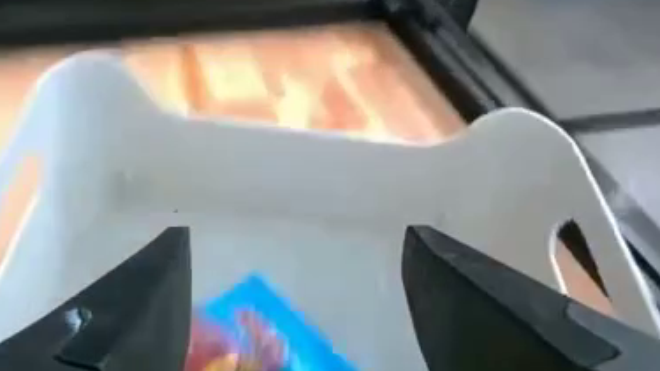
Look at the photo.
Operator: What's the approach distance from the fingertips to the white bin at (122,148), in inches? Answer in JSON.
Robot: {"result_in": 4.8}
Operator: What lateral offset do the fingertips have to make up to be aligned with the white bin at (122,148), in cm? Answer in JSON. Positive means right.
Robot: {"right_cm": -6.5}
